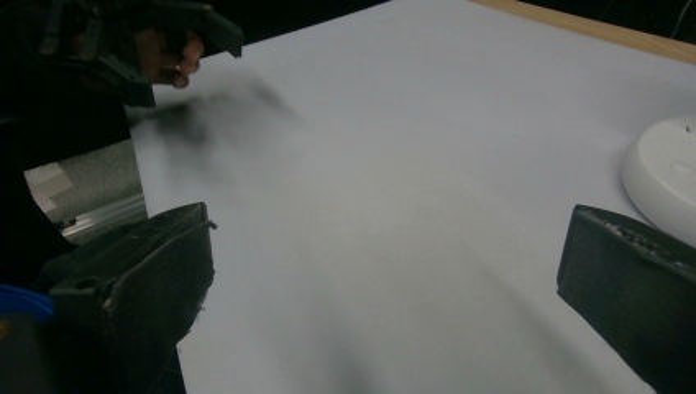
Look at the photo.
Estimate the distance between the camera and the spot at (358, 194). roughly 26.8 centimeters
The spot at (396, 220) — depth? roughly 24.5 centimeters
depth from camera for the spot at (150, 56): roughly 33.0 centimeters
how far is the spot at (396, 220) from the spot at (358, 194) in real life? roughly 3.8 centimeters
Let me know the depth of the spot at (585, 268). roughly 8.0 centimeters
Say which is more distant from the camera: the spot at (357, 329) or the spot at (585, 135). the spot at (585, 135)
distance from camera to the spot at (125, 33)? roughly 28.0 centimeters
